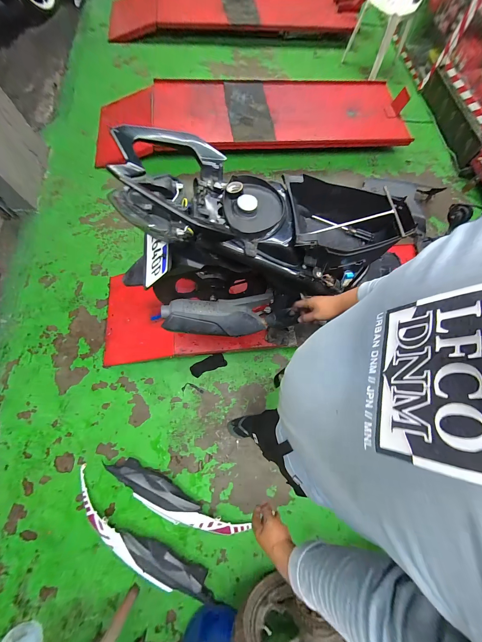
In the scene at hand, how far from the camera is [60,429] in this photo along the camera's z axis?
4.082ft

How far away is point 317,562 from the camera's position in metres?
0.348

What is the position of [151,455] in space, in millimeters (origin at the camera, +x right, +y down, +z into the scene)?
(-474, 714, 1201)

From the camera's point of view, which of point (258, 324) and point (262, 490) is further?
point (262, 490)

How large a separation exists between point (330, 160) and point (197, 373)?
1981mm

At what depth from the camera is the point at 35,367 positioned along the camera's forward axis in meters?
1.341

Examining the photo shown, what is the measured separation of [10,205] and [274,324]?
2094 mm

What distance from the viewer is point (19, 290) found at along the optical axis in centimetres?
154.5

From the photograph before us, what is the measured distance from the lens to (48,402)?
1.280m

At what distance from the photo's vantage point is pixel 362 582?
0.937ft

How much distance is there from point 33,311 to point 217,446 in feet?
4.651

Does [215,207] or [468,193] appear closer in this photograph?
[215,207]

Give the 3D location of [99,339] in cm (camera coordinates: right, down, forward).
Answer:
(-85.9, 12.1, 141.5)

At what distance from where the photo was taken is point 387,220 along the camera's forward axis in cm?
84.7

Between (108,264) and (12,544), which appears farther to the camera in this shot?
(108,264)

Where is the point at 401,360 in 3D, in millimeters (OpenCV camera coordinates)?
(129, 33, 185)

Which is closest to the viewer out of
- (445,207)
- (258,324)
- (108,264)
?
(258,324)

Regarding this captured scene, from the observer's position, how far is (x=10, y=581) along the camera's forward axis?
1037 millimetres

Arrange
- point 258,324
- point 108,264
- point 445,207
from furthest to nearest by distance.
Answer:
1. point 445,207
2. point 108,264
3. point 258,324

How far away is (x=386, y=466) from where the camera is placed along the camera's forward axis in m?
0.162

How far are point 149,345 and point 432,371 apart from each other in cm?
134.2

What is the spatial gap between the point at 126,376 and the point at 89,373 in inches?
8.62

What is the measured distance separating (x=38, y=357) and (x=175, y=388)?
0.831m
